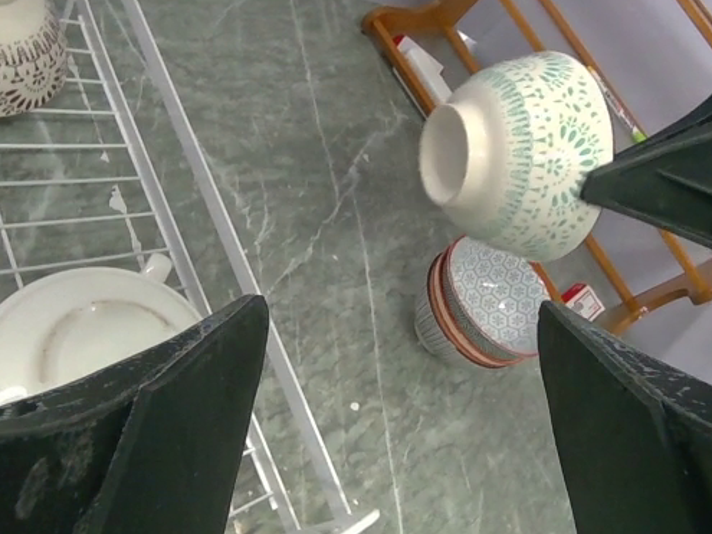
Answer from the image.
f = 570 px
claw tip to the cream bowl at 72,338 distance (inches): 6.8
